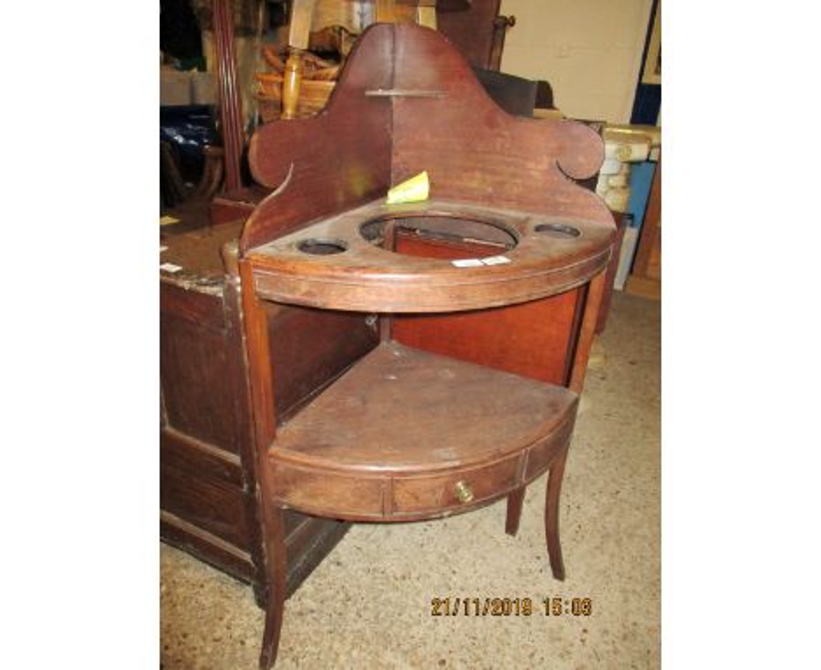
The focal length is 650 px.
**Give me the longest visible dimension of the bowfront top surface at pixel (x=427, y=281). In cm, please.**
51.2

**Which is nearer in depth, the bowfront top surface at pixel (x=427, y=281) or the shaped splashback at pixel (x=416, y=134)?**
bowfront top surface

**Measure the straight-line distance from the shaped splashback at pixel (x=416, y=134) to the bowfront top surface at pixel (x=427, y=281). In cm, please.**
50.1

